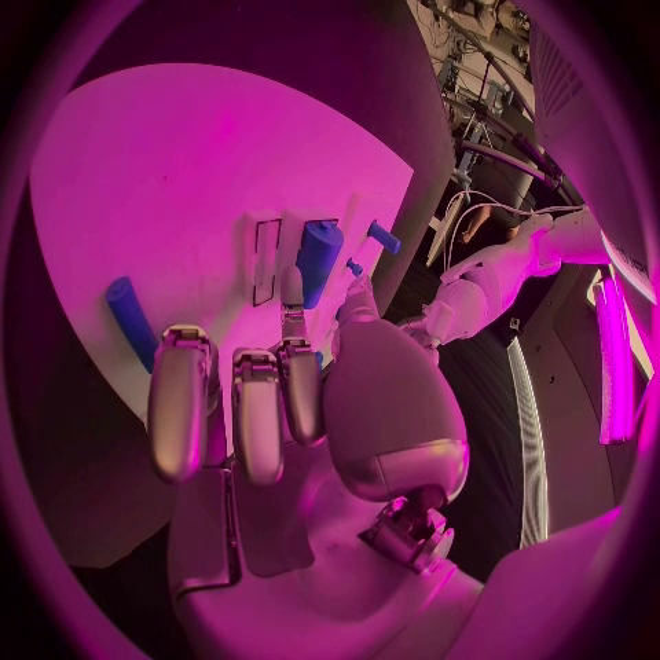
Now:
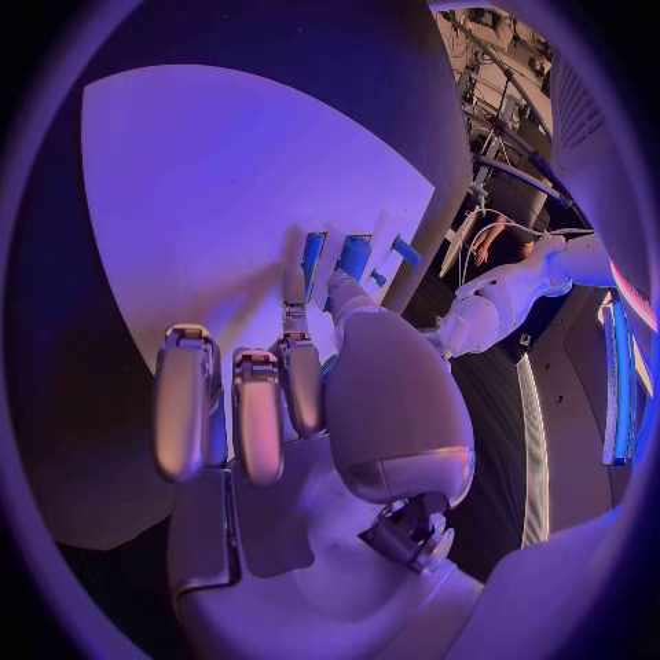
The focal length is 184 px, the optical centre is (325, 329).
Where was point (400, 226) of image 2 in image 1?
[376, 211]
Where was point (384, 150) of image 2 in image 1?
[349, 127]
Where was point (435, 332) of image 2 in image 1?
[421, 320]
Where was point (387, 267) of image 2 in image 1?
[364, 256]
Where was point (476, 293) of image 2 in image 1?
[462, 277]
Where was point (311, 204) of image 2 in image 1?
[263, 190]
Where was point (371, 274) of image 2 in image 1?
[347, 264]
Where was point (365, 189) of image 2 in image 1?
[329, 170]
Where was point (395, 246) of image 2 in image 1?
[371, 233]
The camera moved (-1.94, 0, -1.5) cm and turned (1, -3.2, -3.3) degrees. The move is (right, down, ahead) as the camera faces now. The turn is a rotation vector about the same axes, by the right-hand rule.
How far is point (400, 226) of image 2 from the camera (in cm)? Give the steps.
Same point in image 1: (376, 211)
Lens distortion: too large to triangulate
Depth ≈ 23.3 cm
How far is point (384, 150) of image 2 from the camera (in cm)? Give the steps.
Same point in image 1: (349, 127)
Lens distortion: too large to triangulate
Depth ≈ 13.0 cm
